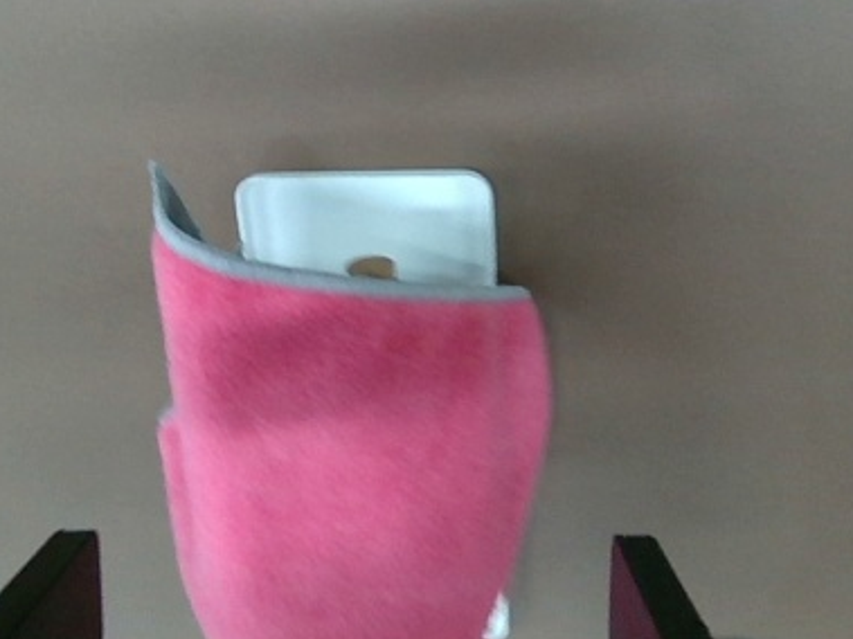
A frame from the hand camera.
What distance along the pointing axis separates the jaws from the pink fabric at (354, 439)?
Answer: 84mm.
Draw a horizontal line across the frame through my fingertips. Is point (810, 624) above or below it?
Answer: Below.
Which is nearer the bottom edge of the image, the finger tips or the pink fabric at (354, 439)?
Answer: The finger tips.
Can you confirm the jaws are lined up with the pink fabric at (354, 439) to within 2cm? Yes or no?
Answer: Yes.
